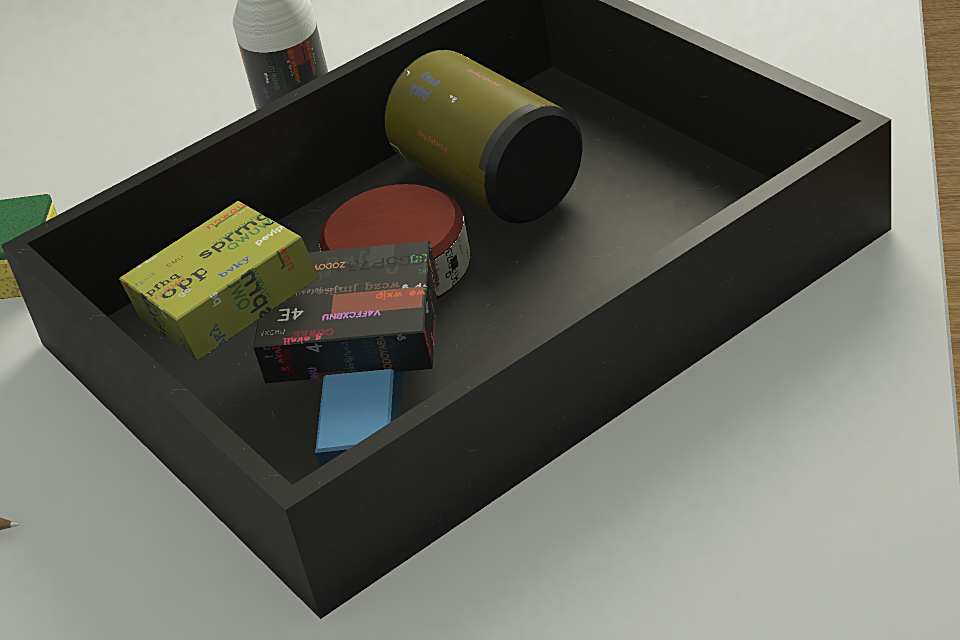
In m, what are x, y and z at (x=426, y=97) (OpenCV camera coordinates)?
(-0.032, -0.134, 1.033)

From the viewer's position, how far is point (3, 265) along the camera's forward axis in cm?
104.3

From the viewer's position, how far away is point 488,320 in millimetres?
968

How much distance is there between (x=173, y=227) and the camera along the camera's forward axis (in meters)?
1.028

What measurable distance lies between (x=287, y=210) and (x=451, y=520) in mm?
303

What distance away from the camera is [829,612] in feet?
2.546

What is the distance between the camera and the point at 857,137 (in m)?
0.925

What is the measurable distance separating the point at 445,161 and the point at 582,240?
0.094 metres

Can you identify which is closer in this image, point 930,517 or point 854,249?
point 930,517

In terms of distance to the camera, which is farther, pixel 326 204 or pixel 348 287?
pixel 326 204

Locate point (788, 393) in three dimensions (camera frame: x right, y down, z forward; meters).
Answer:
(0.160, 0.038, 0.890)

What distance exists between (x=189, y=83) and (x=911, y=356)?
1.897 feet

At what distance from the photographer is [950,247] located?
2.145 meters

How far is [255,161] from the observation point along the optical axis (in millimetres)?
1045

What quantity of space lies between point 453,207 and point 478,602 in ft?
0.890

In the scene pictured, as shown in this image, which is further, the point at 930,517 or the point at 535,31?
the point at 535,31

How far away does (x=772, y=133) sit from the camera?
1.006 m
